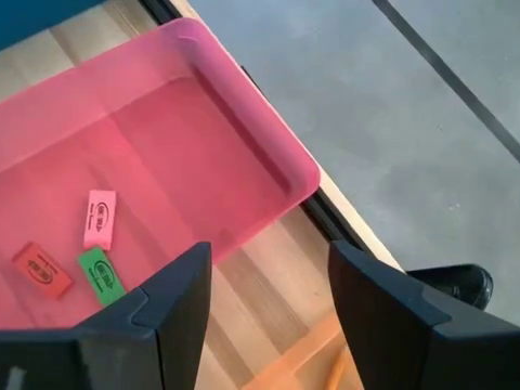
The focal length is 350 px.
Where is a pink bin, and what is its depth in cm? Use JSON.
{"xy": [152, 125], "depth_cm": 33.5}
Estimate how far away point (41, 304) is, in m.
0.276
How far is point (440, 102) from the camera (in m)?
1.513
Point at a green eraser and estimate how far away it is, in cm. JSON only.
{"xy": [96, 265], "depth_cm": 28.3}
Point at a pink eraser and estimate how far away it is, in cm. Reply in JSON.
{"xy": [101, 198], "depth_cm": 29.9}
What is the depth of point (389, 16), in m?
1.613
